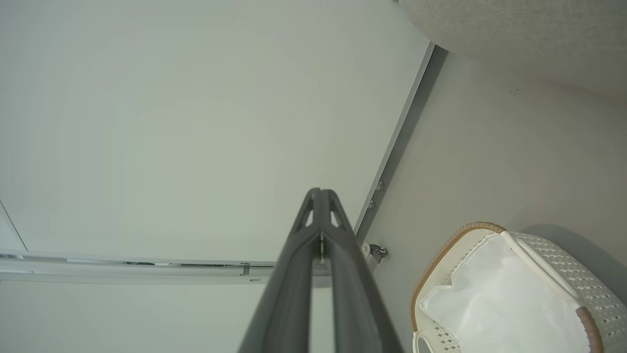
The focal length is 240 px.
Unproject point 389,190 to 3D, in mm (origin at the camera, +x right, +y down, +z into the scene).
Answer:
(293, -15, 950)

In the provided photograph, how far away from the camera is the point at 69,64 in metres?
0.528

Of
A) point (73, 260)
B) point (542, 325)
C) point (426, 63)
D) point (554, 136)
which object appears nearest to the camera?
point (542, 325)

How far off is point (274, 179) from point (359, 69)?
431mm

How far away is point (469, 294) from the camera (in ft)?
1.577

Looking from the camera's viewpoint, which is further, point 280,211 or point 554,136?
point 280,211

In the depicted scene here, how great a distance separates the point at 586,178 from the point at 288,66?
0.663 meters

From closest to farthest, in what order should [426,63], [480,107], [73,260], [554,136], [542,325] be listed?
[542,325] → [554,136] → [480,107] → [426,63] → [73,260]

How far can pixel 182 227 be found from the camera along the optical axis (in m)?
0.873

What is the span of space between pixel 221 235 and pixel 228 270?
158mm

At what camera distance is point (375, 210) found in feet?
3.410

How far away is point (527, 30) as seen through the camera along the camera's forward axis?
217 mm

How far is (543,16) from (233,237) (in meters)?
0.966

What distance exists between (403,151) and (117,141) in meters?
0.905

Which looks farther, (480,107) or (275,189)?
(275,189)

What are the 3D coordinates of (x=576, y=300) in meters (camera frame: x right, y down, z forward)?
(0.283, 0.116, 0.244)

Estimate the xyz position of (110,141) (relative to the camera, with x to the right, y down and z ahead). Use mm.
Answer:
(-570, -146, 649)

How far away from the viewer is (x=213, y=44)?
0.579m

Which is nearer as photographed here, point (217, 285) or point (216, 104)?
point (216, 104)

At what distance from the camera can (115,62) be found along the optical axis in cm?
54.9

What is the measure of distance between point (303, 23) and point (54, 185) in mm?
863

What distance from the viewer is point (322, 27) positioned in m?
0.600

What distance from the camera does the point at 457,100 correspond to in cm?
66.1
